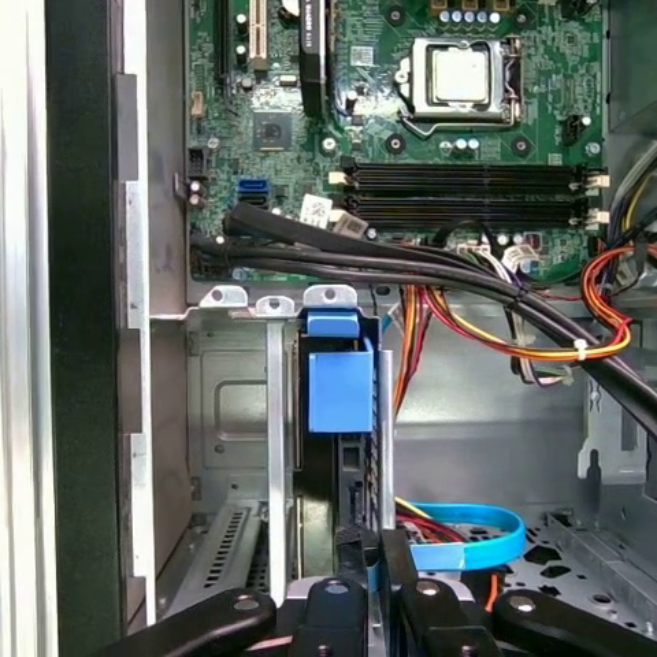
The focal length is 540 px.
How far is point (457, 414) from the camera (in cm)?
33.5
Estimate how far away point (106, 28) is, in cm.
15.4
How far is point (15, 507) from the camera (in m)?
0.327
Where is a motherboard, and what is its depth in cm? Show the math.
Position in the image: (374, 119)
Edges: (188, 140), (601, 140)
Apparent size = 601 - 188 = 413 px
Physical size ~ 24.2 cm
Depth = focal length * physical size / apparent size = 540 * 24.2 / 413 = 31.6 cm
